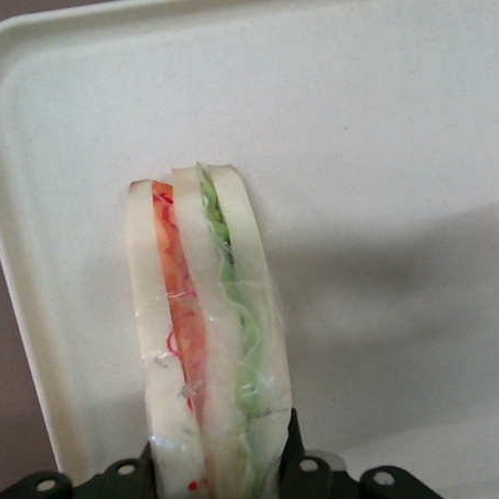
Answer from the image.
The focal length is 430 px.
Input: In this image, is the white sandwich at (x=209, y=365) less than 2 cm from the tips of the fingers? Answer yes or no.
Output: no
